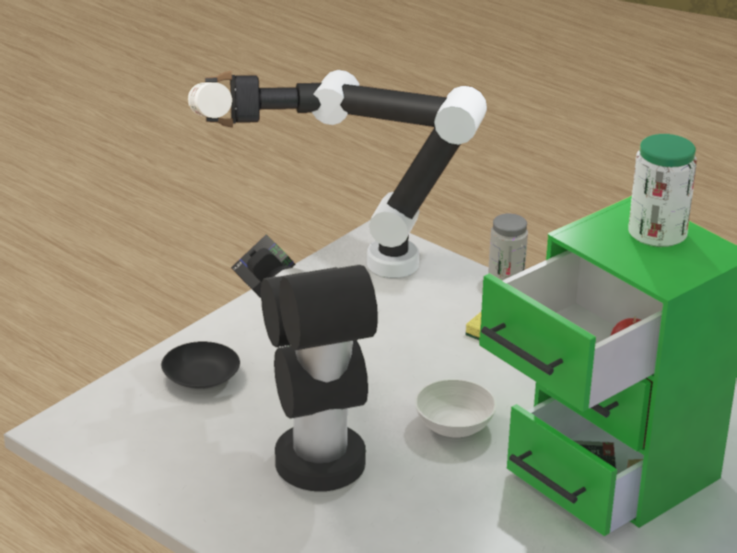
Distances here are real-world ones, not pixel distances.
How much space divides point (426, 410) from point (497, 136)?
2664mm

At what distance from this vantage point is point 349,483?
270.1cm

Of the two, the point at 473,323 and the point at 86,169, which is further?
the point at 86,169

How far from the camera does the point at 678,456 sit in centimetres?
262.2

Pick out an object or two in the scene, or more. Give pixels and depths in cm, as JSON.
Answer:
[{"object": "jar", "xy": [662, 190], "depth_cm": 248.7}]

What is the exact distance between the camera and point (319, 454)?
268.8cm

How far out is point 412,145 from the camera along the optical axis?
536.0cm

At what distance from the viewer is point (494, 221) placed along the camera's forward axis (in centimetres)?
312.0

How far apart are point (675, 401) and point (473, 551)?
365mm

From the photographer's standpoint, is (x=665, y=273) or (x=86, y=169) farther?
(x=86, y=169)

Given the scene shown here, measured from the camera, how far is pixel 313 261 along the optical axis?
10.697ft

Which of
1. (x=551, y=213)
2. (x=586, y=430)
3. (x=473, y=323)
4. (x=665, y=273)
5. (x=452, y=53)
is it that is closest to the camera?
(x=665, y=273)

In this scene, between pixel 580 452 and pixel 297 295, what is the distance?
47.7 centimetres

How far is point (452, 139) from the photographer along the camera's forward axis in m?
3.036

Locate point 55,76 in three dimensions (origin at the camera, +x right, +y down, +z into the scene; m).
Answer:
(-1.010, -0.644, 5.715)

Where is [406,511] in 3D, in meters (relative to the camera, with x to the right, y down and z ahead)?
(0.057, 0.353, 2.656)

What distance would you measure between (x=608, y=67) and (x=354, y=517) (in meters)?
3.470

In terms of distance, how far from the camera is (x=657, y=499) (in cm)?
263.3
